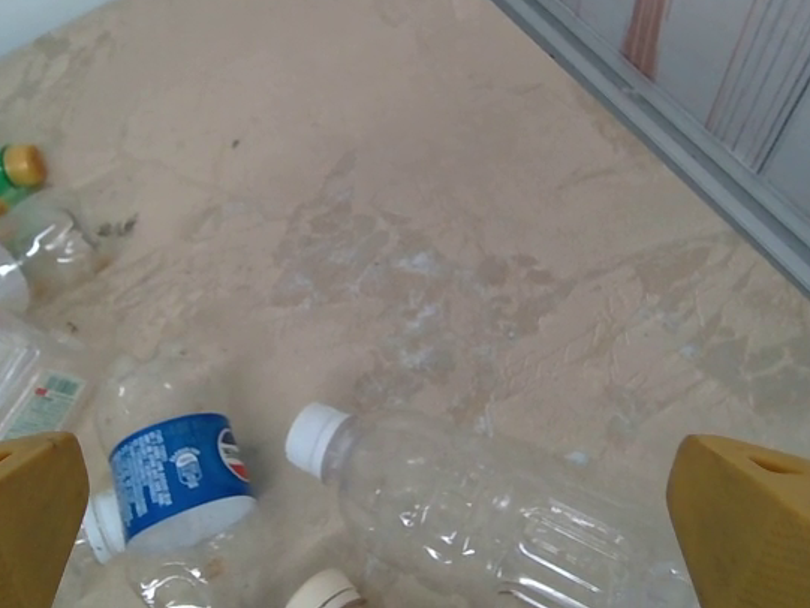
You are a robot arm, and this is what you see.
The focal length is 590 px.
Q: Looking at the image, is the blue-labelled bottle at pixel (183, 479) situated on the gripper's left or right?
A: left
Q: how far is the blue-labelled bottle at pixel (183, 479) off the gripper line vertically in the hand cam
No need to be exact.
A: 0.13 metres down
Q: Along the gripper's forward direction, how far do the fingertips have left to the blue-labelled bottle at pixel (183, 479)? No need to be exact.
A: 0.11 metres
